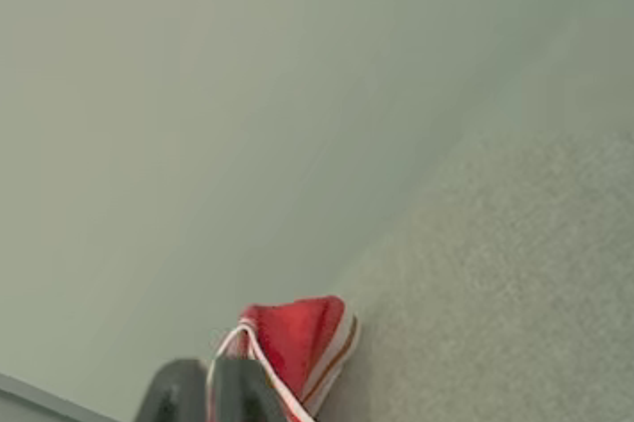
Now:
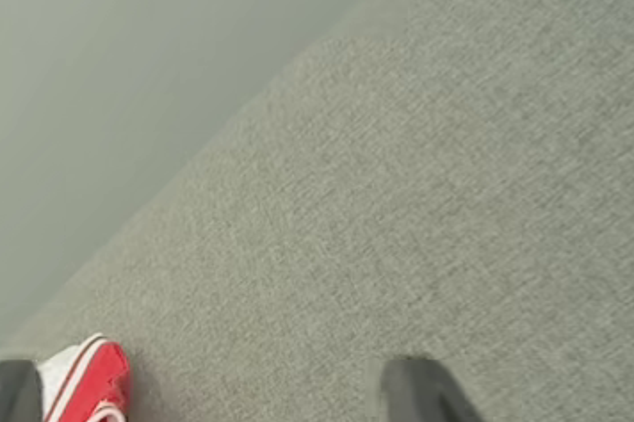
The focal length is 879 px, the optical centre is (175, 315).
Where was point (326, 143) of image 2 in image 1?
[551, 176]
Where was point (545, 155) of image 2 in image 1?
out of view
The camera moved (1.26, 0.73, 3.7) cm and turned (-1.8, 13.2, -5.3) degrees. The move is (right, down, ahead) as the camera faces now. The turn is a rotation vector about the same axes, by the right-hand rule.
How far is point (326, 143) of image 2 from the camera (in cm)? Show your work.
In image 1: (551, 176)
Lens distortion: small
With the camera's turn undone = (551, 176) rotated by (1.8, -13.2, 5.3) degrees = (342, 182)
Parallax in y = 182 − 143 = 39 px
Pixels from centre = 182 − 315 = -133 px
Depth = (focal length × move down − pixels from centre × move ahead) / parallax = (879 × 0.73 − (-133) × 3.7) / 39 = (641.67 − (-492.1)) / 39 = 1133.77 / 39 = 29.1 cm
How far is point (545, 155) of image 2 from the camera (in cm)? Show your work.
In image 1: out of view, so can't triangulate
Estimated depth ≈ 21.4 cm
